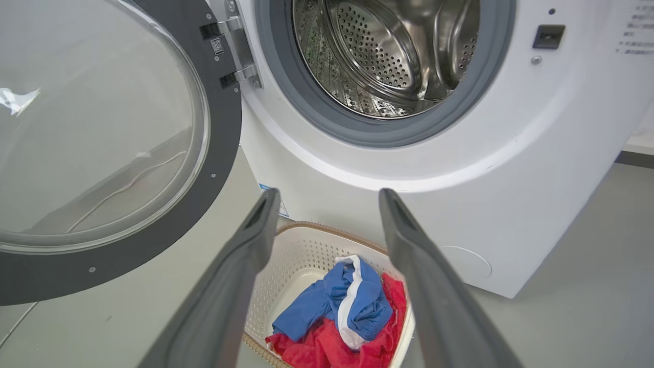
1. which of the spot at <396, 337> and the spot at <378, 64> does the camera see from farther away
the spot at <378, 64>
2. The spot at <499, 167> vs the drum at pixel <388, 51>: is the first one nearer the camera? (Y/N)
Y
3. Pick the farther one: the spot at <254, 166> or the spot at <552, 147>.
the spot at <254, 166>
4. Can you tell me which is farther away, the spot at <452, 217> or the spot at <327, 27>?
the spot at <327, 27>
